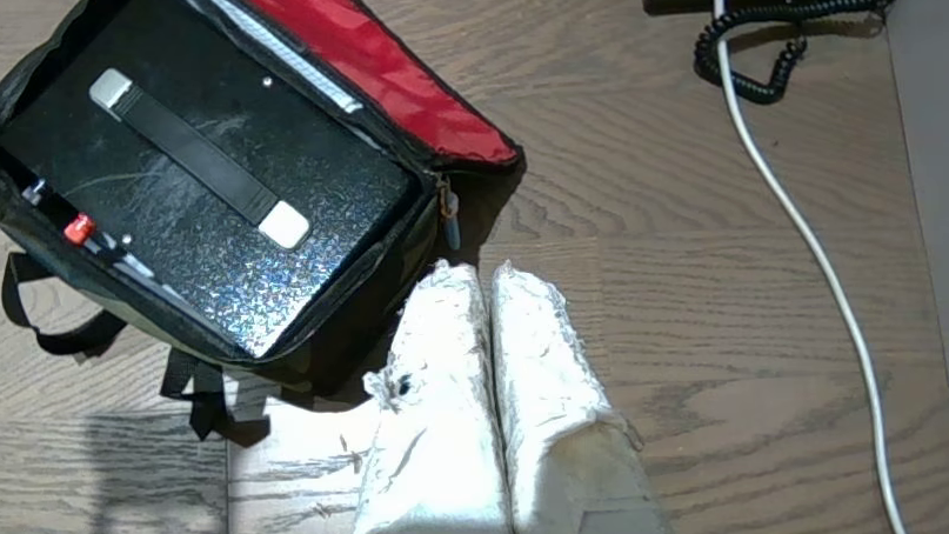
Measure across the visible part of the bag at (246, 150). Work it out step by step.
True span ~ 42.2 cm
Edges: (69, 353), (370, 10)
Span in pixels = sqrt((370 - 69)**2 + (353 - 10)**2) = 456 px
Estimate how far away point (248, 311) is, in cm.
52.0
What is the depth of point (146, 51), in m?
0.559
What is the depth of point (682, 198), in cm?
67.5
